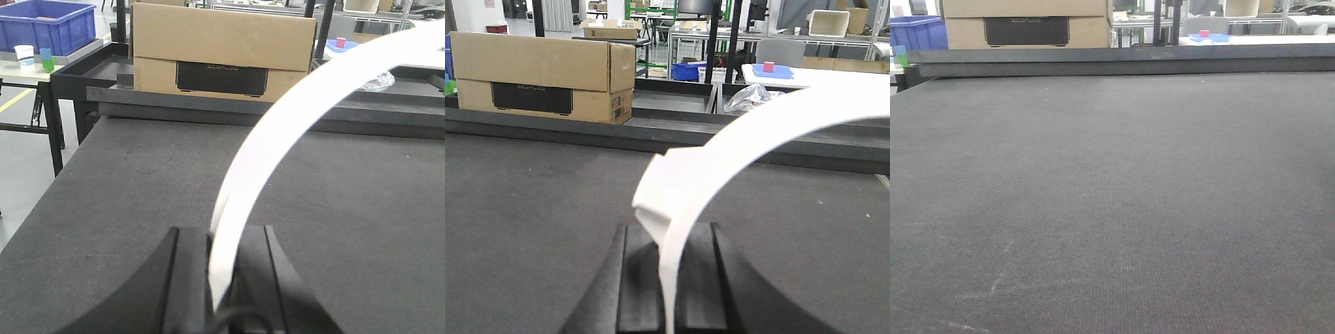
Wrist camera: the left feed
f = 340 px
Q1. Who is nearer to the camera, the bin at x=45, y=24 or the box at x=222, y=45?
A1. box

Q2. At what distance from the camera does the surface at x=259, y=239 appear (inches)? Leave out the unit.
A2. 4.0

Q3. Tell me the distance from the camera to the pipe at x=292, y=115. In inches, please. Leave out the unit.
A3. 3.6

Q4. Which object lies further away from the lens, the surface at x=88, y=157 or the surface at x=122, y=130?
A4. surface at x=122, y=130

